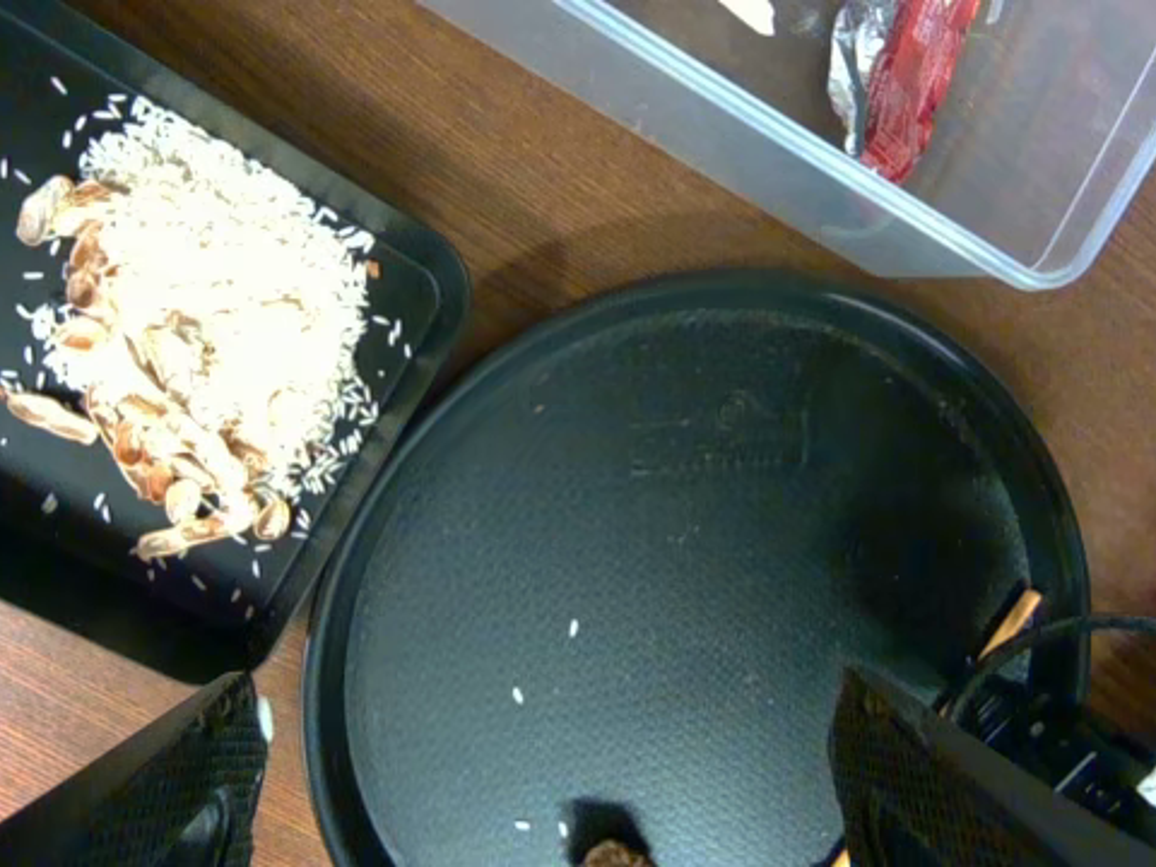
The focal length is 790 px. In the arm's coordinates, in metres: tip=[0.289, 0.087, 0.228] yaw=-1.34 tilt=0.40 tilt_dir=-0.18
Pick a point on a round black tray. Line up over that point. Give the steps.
Round black tray: at (730, 478)
Going straight down, the gripper lands at: (454, 464)
Gap right in the image ~ 0.122 m
Gap up in the image ~ -0.007 m
Image right, in the arm's axes = (cos(yaw), sin(yaw)) = (cos(-1.34), sin(-1.34)) = (0.229, -0.973)
Image up, in the arm's axes = (-sin(yaw), cos(yaw)) = (0.973, 0.229)
Move = gap right * image right + gap up * image up = 0.122 * (0.229, -0.973) + (-0.007) * (0.973, 0.229) = (0.021, -0.120) m
New position = tip + move = (0.289, 0.087) + (0.021, -0.120) = (0.310, -0.033) m
Length of the move = sqrt(0.021**2 + (-0.120)**2) = 0.122 m
Lined up to begin with (within 0.02 m)? 0.122 >= 0.02, so no
